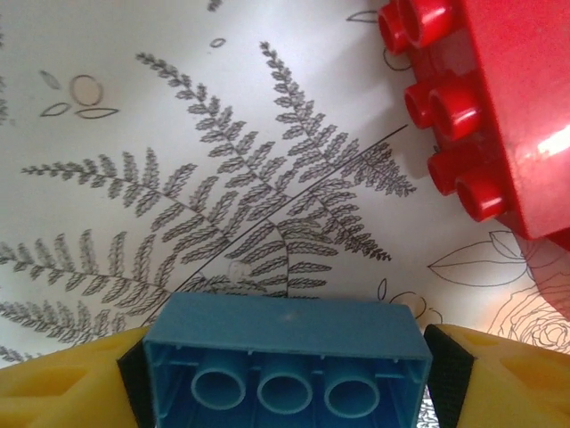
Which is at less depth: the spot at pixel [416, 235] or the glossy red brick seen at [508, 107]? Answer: glossy red brick seen at [508, 107]
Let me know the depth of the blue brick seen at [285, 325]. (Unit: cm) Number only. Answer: 8.5
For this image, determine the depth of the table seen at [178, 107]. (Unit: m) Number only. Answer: 0.082
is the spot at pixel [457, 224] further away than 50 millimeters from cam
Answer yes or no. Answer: yes
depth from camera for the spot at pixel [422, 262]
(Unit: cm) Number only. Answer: 9.3
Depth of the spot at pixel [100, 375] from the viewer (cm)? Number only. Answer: 6.5
